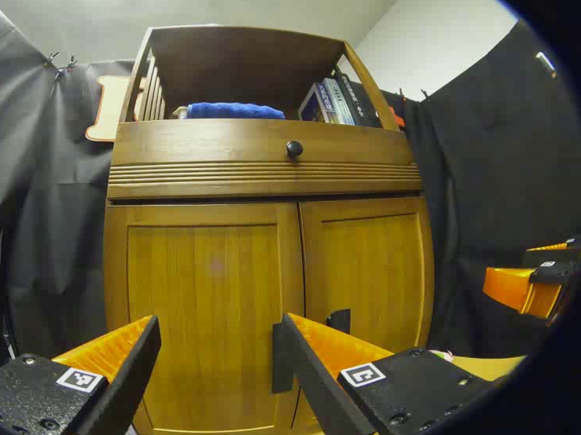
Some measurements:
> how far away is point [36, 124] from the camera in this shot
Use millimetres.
about 403 millimetres
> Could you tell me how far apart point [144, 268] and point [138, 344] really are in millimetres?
about 204 millimetres
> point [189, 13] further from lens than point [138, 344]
yes
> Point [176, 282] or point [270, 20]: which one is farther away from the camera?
point [270, 20]
